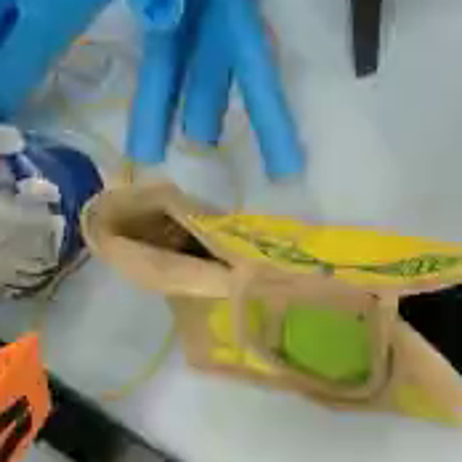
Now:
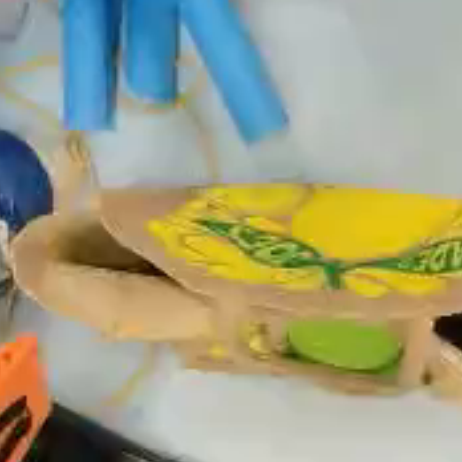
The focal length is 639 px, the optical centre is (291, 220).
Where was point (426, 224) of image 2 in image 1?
[404, 250]
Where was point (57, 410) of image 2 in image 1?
[66, 396]
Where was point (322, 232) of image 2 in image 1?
[321, 248]
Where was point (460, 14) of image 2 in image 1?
[455, 108]
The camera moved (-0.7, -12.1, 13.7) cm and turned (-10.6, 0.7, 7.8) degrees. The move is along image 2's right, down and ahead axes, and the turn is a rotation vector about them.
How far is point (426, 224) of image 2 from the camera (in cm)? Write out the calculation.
Same point in image 1: (404, 250)
Lens distortion: small
Corrected for the turn = (404, 250) rotated by (10.6, -0.7, -7.8) degrees = (392, 116)
Parallax in y = 116 - 224 = -108 px
Pixels from centre = 116 - 220 = -104 px
Depth = (focal length * move down - pixels from centre * move ahead) / parallax = (639 * (-12.1) - (-104) * 13.7) / (-108) = (-7731.9 - (-1424.8)) / (-108) = -6307.1 / (-108) = 58.4 cm
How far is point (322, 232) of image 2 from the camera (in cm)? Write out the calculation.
Same point in image 1: (321, 248)
Lens distortion: small
Corrected for the turn = (321, 248) rotated by (10.6, -0.7, -7.8) degrees = (309, 126)
Parallax in y = 126 - 232 = -106 px
Pixels from centre = 126 - 220 = -94 px
Depth = (focal length * move down - pixels from centre * move ahead) / parallax = (639 * (-12.1) - (-94) * 13.7) / (-106) = (-7731.9 - (-1287.8)) / (-106) = -6444.1 / (-106) = 60.8 cm
